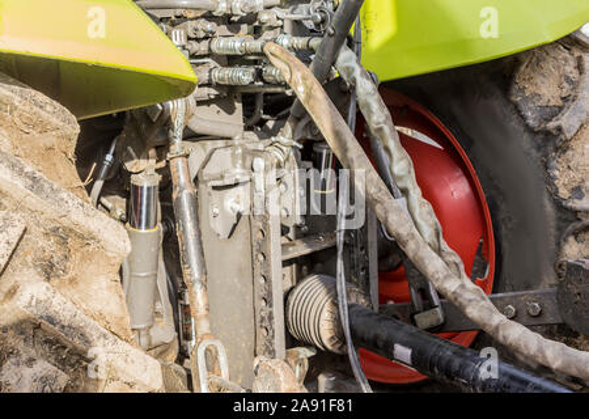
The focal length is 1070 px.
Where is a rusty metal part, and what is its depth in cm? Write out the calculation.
Location: (191, 254)
Endpoints: (173, 102), (207, 390)
Size in pixels = √((207 - 173)² + (390 - 102)²) = 290 px
Actual size ≈ 68.4 cm
Depth = focal length × actual size / size in pixels = 1070 × 68.4 / 290 = 252.4 cm
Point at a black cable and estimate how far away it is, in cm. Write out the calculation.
Location: (343, 293)
Endpoints: (340, 178), (364, 390)
Size in pixels = √((364 - 340)² + (390 - 178)²) = 213 px
Actual size ≈ 47.6 cm
Depth = focal length × actual size / size in pixels = 1070 × 47.6 / 213 = 239.1 cm
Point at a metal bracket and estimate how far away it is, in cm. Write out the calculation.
Location: (503, 301)
Endpoints: (381, 313), (558, 307)
Size in pixels = √((558 - 381)² + (313 - 307)²) = 177 px
Actual size ≈ 40.2 cm
Depth = focal length × actual size / size in pixels = 1070 × 40.2 / 177 = 243.0 cm
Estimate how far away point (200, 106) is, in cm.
269.4
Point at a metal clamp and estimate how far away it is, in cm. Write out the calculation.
Location: (204, 363)
Endpoints: (207, 392), (214, 339)
Size in pixels = √((214 - 207)² + (392 - 339)²) = 53 px
Actual size ≈ 12.1 cm
Depth = focal length × actual size / size in pixels = 1070 × 12.1 / 53 = 244.3 cm
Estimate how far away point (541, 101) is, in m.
2.525
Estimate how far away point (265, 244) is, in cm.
254.4
